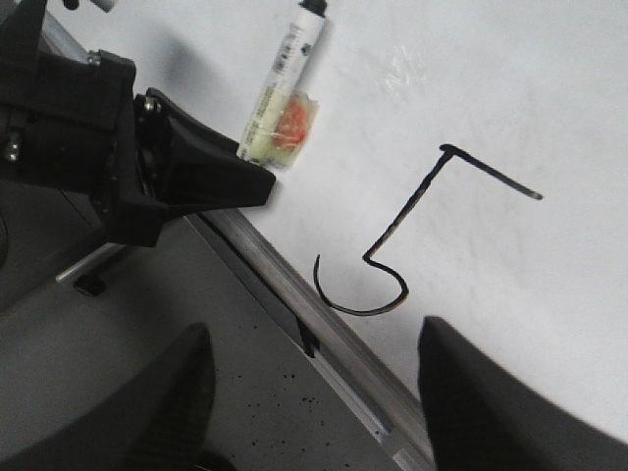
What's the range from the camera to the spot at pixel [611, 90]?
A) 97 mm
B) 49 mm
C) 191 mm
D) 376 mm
C)
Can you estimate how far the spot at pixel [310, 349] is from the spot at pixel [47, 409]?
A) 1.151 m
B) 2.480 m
A)
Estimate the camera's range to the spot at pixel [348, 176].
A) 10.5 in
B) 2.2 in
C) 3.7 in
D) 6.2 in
A)
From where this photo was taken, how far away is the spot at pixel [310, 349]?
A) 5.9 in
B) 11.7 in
B)
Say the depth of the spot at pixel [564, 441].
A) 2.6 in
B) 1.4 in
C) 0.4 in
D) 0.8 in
A)
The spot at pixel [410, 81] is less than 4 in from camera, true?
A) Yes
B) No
B)
